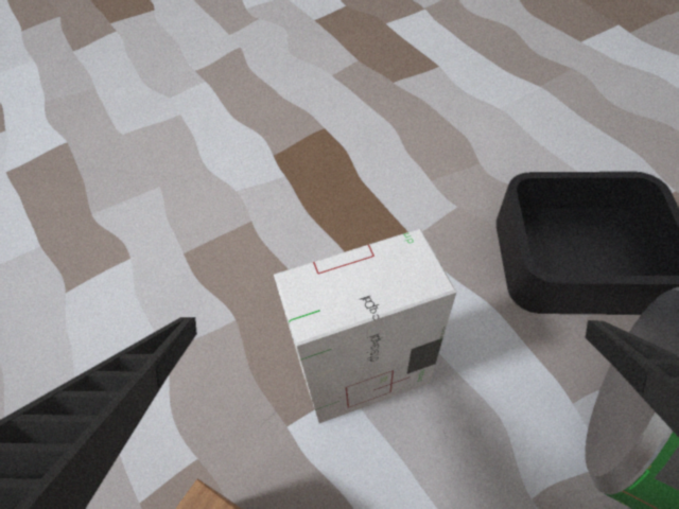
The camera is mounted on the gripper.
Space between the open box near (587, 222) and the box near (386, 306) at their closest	6 centimeters
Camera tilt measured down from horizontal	55 degrees
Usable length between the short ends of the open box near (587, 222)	7 centimeters
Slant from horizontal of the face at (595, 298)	90 degrees
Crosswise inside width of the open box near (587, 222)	6 centimeters
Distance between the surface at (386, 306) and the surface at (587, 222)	18 centimeters
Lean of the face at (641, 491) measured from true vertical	11 degrees
